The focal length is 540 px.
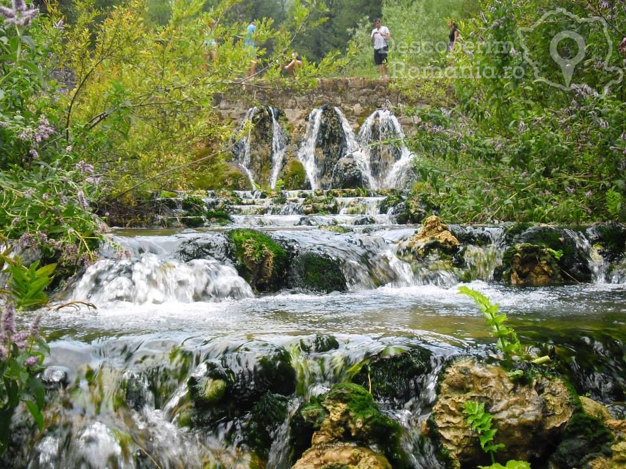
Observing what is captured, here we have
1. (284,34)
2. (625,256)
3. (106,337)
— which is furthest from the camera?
(625,256)

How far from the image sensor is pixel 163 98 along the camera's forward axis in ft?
21.0

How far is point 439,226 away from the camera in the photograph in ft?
25.1

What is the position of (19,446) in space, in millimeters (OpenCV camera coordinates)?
(-1690, 1224, 3115)

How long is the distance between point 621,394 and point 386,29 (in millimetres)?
18434

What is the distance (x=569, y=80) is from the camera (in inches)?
271

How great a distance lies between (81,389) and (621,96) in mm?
6277

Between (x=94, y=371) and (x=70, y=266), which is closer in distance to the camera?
(x=94, y=371)

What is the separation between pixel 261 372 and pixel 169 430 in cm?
66

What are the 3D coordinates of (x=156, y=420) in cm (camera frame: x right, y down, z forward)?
(-98, 117, 340)

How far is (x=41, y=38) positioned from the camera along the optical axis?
4.95m

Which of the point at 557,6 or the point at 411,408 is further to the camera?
the point at 557,6

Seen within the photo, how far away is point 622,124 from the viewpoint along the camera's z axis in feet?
16.9

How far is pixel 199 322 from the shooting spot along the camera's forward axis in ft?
15.3

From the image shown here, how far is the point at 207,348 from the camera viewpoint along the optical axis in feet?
12.3

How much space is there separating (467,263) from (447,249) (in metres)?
0.32

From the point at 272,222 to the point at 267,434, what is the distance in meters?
7.48

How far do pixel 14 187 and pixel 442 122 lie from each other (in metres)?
4.45

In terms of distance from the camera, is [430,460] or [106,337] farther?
[106,337]

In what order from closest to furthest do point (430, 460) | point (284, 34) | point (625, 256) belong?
point (430, 460) < point (284, 34) < point (625, 256)

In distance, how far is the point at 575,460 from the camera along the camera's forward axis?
290 centimetres

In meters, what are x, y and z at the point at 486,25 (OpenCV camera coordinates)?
(1.86, -2.25, 5.79)

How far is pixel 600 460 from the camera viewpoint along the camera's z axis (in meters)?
2.83
